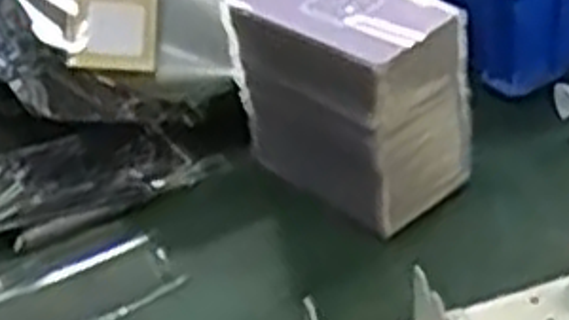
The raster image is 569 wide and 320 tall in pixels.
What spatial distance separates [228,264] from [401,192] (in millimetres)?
80

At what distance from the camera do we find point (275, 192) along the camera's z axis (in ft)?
1.76

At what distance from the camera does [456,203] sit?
522 millimetres

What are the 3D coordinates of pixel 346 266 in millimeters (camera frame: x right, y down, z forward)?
(26, 45, 494)

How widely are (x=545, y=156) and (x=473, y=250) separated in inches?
3.34

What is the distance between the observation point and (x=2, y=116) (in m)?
0.62

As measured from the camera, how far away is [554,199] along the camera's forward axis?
1.704 feet

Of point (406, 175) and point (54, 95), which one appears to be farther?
point (54, 95)

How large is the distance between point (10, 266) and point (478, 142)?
0.22m

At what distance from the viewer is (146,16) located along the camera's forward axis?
548 millimetres

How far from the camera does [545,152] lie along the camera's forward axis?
1.797ft

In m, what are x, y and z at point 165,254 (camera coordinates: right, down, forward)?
(-0.051, 0.041, 0.509)

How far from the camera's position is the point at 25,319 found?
1.573 ft

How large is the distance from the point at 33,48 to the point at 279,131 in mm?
123

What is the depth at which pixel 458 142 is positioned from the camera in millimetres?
509

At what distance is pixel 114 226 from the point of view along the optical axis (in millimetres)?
524

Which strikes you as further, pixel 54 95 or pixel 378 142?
pixel 54 95

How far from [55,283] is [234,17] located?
0.442 feet

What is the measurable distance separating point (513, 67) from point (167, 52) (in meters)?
0.17

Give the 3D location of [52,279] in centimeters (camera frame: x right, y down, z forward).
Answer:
(-9.8, 5.1, 49.8)
